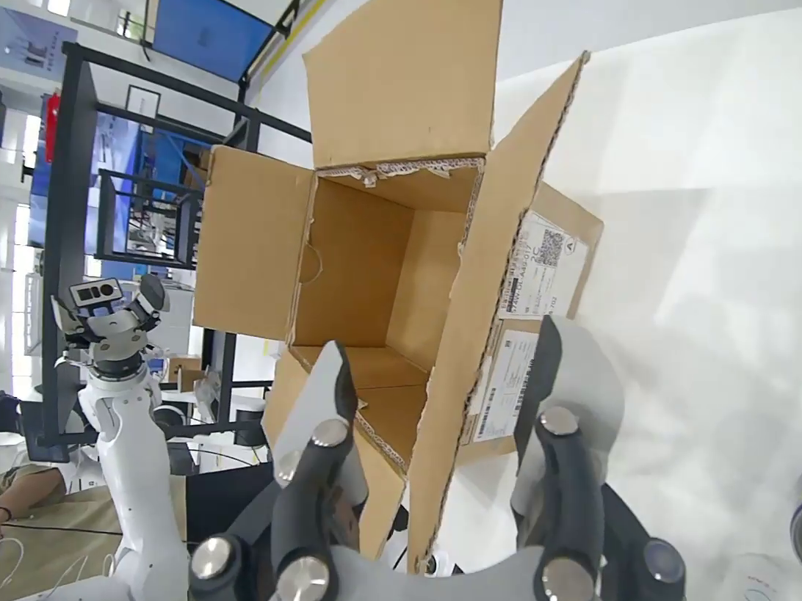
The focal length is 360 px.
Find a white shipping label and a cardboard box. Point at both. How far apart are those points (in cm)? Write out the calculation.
White shipping label: pixel (546, 266), depth ~ 29.2 cm
Cardboard box: pixel (383, 252), depth ~ 54.3 cm
Difference across the image ~ 19.3 cm
Depth difference = 54.3 - 29.2 = 25.1 cm
Total distance = sqrt(difference across the image**2 + depth difference**2) = sqrt(19.3**2 + 25.1**2) = 31.7 cm
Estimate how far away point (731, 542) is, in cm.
23.7
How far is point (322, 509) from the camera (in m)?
0.071
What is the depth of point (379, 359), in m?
0.519
